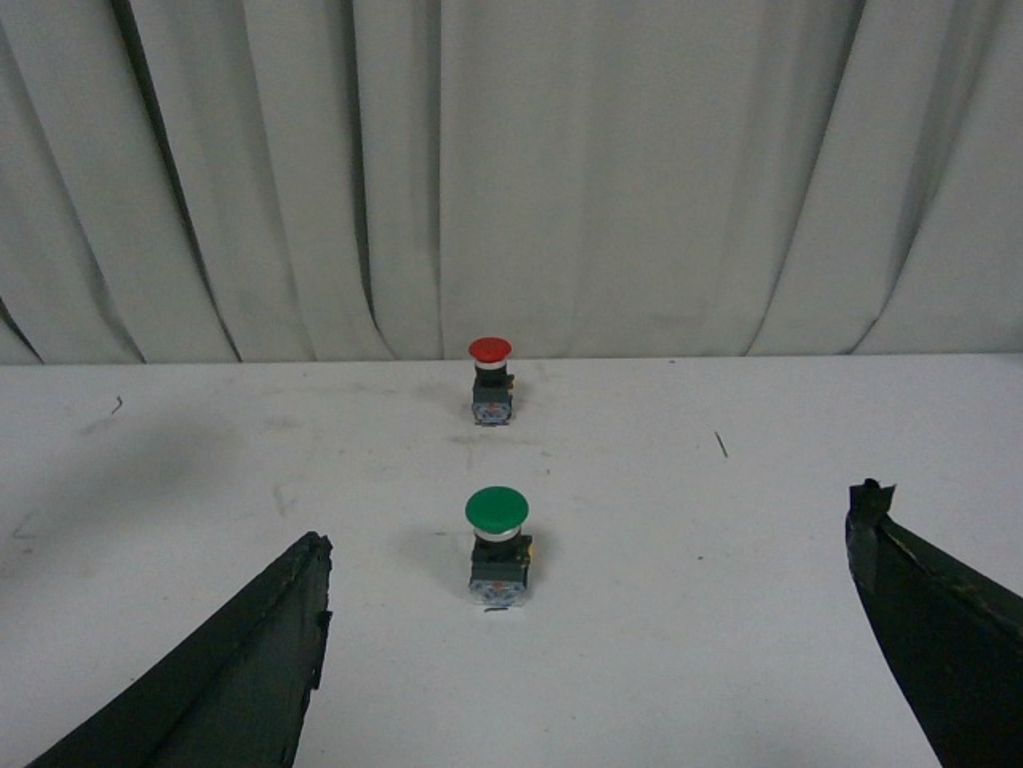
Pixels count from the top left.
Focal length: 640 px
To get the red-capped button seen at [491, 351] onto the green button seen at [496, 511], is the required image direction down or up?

down

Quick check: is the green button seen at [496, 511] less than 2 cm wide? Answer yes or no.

no

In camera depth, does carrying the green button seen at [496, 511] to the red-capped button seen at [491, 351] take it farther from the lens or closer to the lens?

farther

